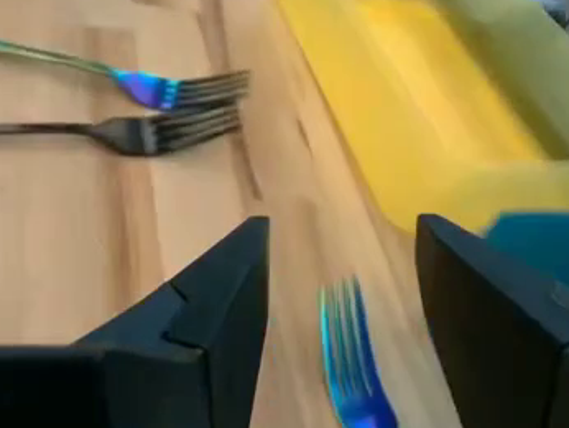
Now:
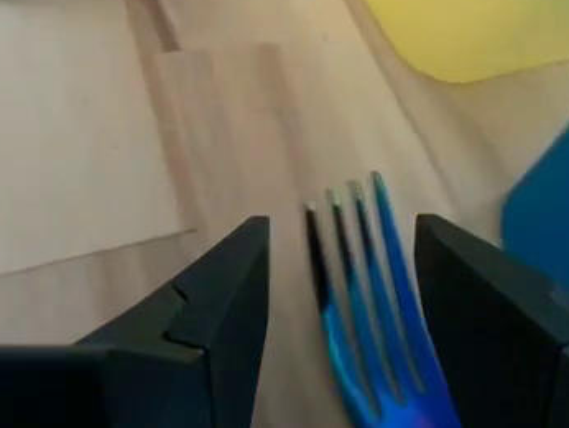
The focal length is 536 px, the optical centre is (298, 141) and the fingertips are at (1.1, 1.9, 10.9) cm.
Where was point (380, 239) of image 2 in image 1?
[355, 314]
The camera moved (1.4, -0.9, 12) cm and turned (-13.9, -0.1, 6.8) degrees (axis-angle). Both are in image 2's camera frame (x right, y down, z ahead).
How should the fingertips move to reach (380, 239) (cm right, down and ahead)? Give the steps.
In image 1: (355, 314)
Lens distortion: small
Corrected for the turn = (355, 314) rotated by (13.9, 0.1, -6.8) degrees = (365, 171)
Shift in y = 171 − 239 = -68 px
Pixels from centre = 171 − 141 = 30 px
Depth = (focal length × move down − pixels from centre × move ahead) / shift = (536 × (-0.9) − 30 × 12) / (-68) = (-482.4 − 360) / (-68) = -842.4 / (-68) = 12.4 cm
Right of the camera = (x − centre x) × depth / focal length = (380 − 298) × 12.4 / 536 = 1.9 cm
Down from the camera = (y − centre y) × depth / focal length = (239 − 141) × 12.4 / 536 = 2.3 cm
Offset = (right, down, depth) − fingertips = (1.9, 2.3, 12.4) − (1.1, 1.9, 10.9) = (0.8, 0.4, 1.5) cm
Would the fingertips close on that exact spot? maybe
